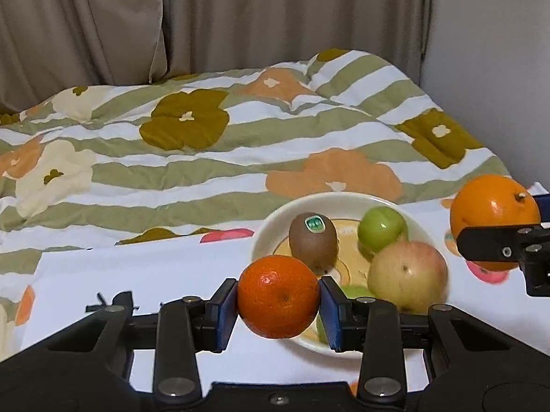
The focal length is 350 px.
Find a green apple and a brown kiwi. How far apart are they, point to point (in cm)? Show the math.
Green apple: pixel (382, 225), depth ~ 33.5 cm
Brown kiwi: pixel (311, 236), depth ~ 33.6 cm
Gap in the image plane ~ 7.1 cm
Depth gap = 33.6 - 33.5 = 0.1 cm
Straight-line distance = sqrt(gap in the image plane**2 + depth gap**2) = sqrt(7.1**2 + 0.1**2) = 7.1 cm
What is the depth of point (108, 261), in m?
0.366
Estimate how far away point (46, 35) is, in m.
0.948
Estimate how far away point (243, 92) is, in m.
1.021
